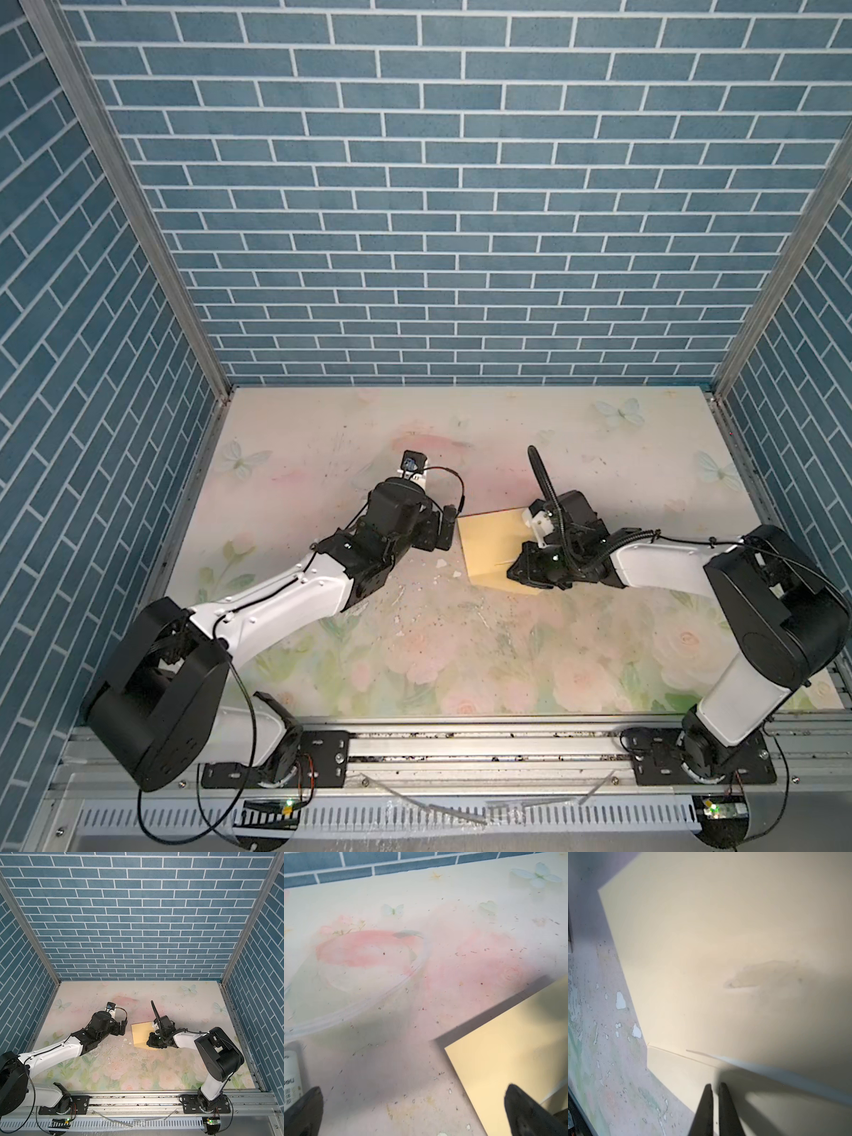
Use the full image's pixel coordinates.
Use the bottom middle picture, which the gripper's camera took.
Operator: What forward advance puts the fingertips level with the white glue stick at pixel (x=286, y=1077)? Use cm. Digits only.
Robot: 7
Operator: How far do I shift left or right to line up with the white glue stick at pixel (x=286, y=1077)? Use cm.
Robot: left 13
